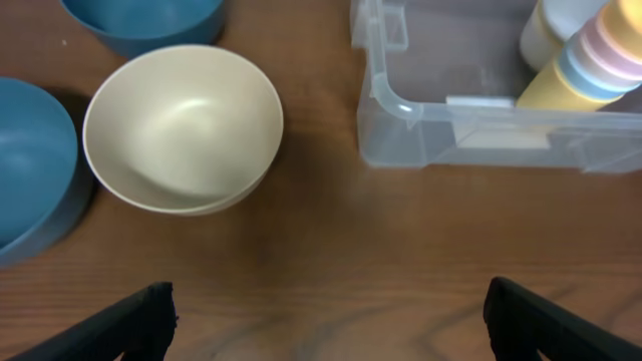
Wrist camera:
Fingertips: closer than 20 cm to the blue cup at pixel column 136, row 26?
no

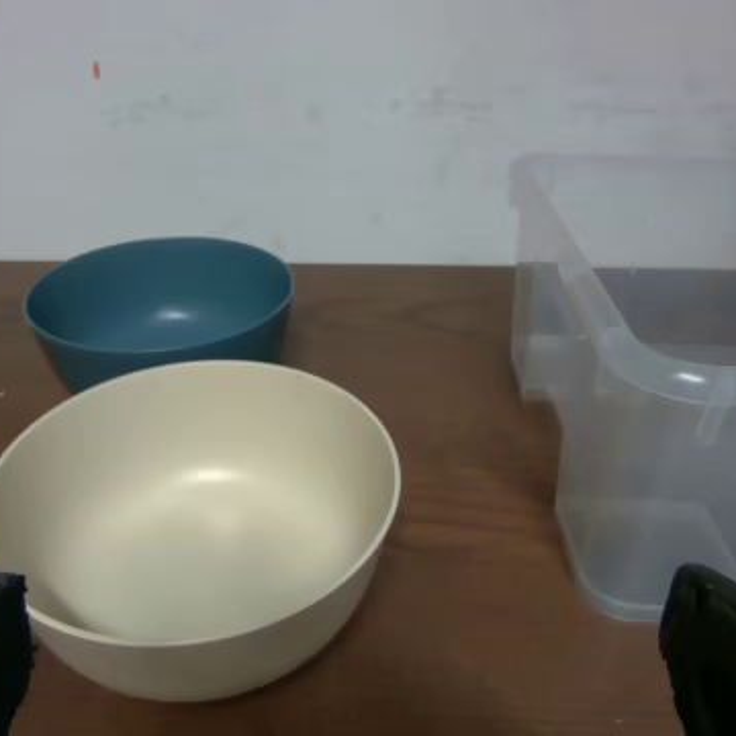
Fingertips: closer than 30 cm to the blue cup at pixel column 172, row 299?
no

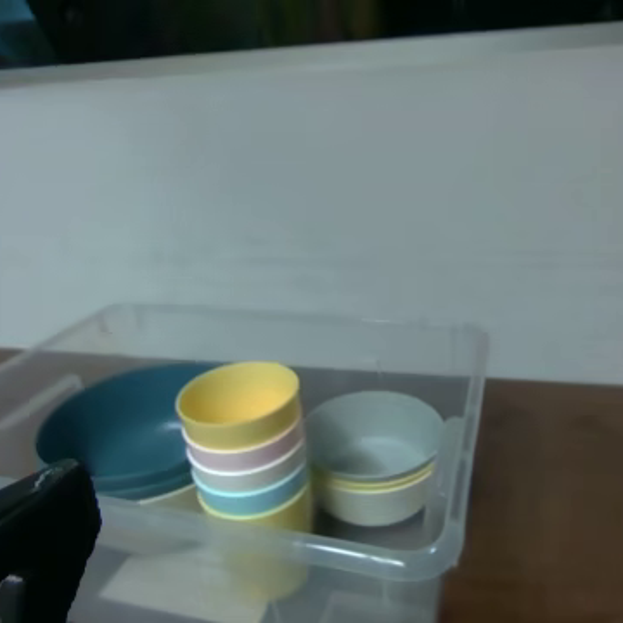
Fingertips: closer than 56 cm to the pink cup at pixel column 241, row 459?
yes

